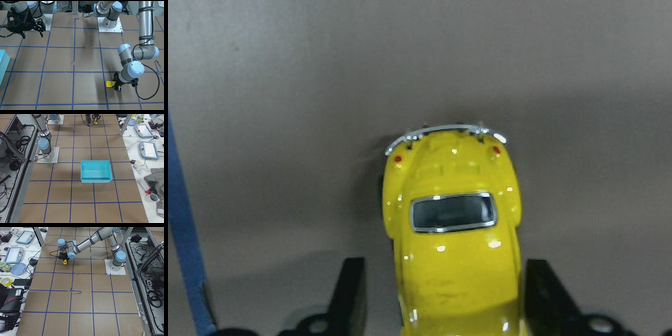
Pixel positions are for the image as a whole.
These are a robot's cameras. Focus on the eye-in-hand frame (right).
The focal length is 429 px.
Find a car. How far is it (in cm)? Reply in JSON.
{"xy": [456, 257], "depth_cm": 13.7}
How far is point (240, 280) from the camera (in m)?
0.179
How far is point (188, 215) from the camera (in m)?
0.175
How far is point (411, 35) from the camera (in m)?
0.159
